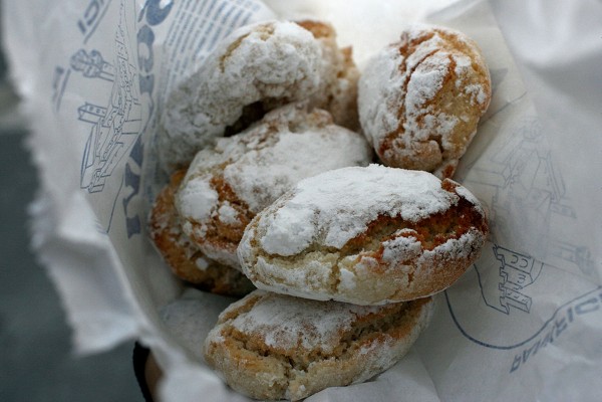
(1) what length is the cracked cookie near [364, 237]
Give it in m. Tell me briefly.
Solution: Best guess, 0.063 meters.
(2) How wide do my fingers need to spread to hold the cracked cookie near [364, 237] (m)? Tell me briefly.
Solution: My estimate is 0.035 meters.
